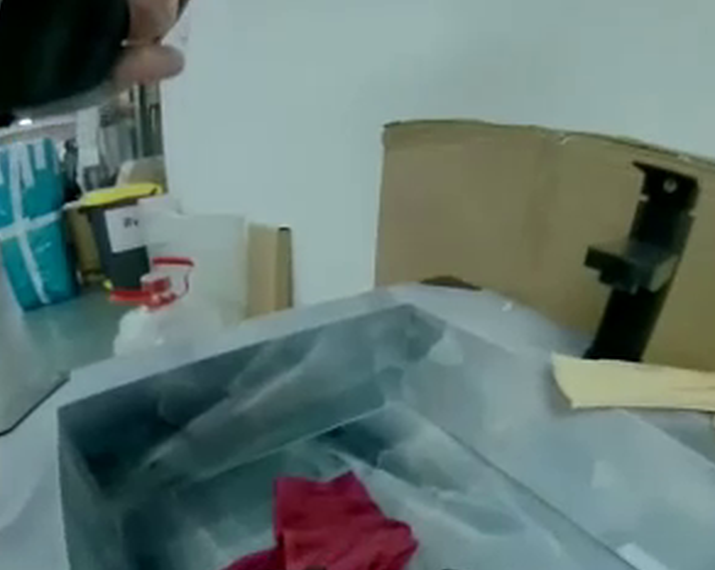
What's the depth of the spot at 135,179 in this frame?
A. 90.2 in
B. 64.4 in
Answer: A. 90.2 in
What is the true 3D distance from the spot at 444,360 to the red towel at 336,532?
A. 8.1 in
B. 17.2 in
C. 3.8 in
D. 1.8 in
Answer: A. 8.1 in
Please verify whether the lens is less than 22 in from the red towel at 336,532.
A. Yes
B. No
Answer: A. Yes
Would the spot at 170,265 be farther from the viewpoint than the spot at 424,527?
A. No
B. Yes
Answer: B. Yes
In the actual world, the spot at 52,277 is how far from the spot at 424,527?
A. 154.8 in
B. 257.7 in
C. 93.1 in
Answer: C. 93.1 in
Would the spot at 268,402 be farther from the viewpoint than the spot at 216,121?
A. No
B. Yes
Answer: A. No
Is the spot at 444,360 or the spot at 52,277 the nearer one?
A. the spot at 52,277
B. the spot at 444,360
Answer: B. the spot at 444,360
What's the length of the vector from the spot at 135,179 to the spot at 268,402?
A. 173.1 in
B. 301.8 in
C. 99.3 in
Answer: C. 99.3 in
